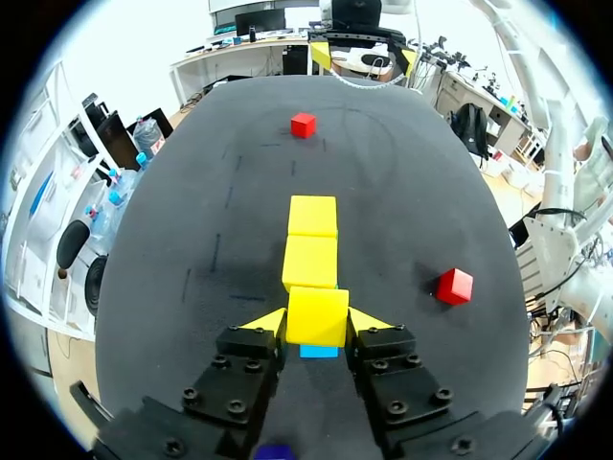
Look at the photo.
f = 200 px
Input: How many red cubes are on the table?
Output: Two
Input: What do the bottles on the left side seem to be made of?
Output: Clear plastic
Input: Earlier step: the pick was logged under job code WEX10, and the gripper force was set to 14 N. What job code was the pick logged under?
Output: WEX10
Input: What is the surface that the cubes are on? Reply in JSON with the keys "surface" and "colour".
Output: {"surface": "table", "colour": "dark grey"}
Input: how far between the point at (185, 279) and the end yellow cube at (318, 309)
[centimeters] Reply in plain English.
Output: Just about 17.7 cm.
